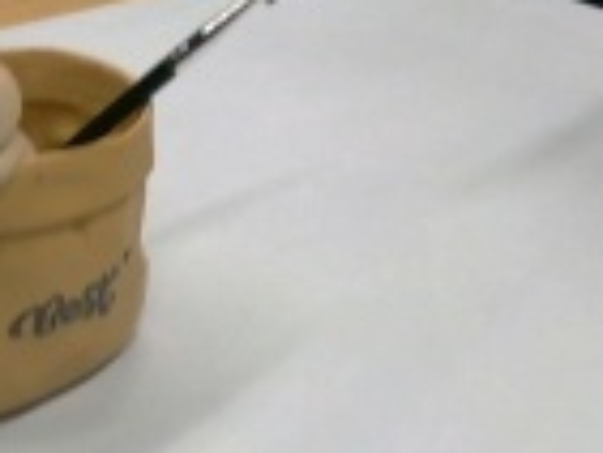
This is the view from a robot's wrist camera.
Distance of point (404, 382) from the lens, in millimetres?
~285 millimetres
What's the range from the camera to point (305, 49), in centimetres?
~51.4 centimetres
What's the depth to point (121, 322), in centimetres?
~26.5 centimetres
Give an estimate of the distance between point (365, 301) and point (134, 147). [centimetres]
~11.2 centimetres
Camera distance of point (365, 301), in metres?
~0.318 metres
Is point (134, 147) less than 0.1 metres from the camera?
No
